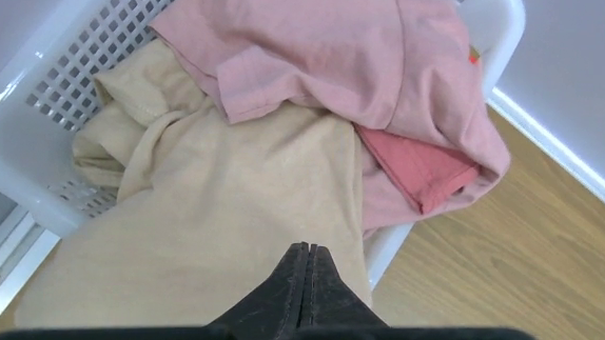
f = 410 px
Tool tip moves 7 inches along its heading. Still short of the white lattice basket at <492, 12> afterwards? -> Yes
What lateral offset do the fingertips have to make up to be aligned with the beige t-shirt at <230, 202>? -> Left: 1.9 inches
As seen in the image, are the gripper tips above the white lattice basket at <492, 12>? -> No
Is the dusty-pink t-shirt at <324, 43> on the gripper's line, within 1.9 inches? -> Yes
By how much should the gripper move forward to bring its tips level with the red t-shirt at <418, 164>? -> Roughly 4.8 inches
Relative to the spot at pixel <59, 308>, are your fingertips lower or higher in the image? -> Higher
